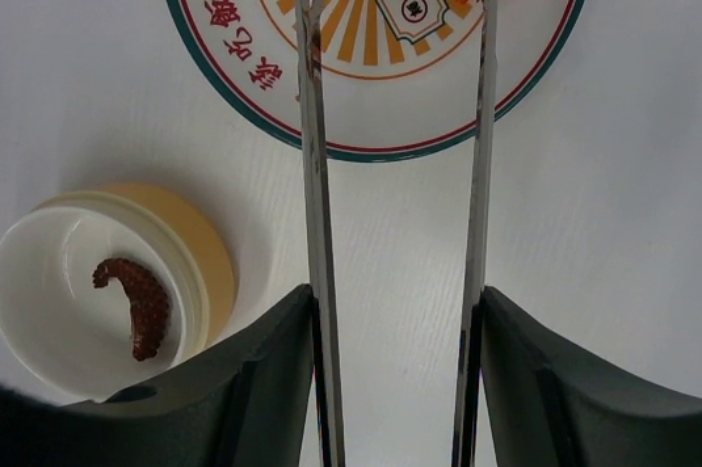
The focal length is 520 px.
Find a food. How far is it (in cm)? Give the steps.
Location: (147, 295)
Edge pixels: (113, 258), (161, 344)
Apparent size = √((161 - 113)² + (344 - 258)²) = 98 px
Real size ≈ 5.5 cm
Depth = focal length · real size / apparent size = 520 · 5.5 / 98 = 29.2 cm
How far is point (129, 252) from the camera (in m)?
0.293
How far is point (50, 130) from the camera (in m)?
0.292
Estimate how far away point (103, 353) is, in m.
0.293
